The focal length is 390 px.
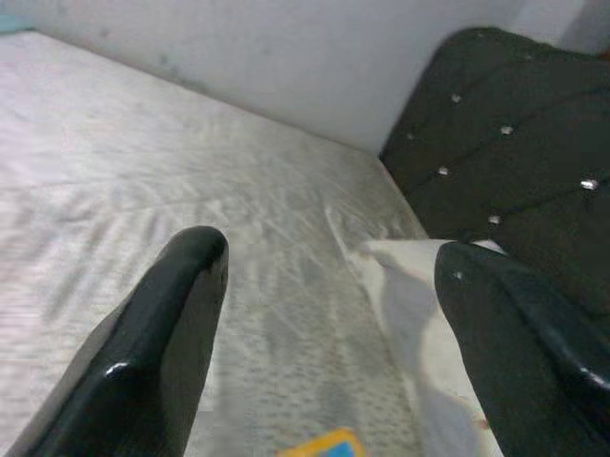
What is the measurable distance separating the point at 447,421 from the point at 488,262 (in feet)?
1.68

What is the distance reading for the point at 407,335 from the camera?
24.69 inches

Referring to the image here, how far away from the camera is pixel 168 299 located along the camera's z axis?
68mm

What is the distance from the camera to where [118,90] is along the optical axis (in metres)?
1.05

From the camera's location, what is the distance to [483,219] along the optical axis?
0.95 metres

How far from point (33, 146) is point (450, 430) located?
2.790 feet

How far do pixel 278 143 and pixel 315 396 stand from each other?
33.92 inches

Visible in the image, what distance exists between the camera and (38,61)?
99.4 cm

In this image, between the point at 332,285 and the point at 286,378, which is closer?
the point at 286,378

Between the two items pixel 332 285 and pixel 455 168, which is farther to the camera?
pixel 455 168

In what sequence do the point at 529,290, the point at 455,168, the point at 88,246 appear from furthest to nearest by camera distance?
the point at 455,168
the point at 88,246
the point at 529,290

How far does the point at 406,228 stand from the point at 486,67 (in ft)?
1.68

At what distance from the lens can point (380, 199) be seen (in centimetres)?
120.6

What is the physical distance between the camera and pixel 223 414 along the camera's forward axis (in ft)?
1.52

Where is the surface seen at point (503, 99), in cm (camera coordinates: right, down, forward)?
(50.0, -33.0, 98.7)

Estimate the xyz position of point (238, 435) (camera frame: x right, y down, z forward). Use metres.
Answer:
(-0.085, 0.248, 0.452)

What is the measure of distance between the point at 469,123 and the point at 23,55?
120.7 centimetres

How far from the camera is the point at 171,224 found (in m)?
0.70

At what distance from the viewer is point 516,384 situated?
0.230 feet

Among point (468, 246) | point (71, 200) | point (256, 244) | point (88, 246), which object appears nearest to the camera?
point (468, 246)

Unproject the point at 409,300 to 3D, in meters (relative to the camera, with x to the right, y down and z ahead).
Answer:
(0.172, 0.127, 0.663)

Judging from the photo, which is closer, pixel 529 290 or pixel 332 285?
pixel 529 290

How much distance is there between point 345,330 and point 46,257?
0.48 metres
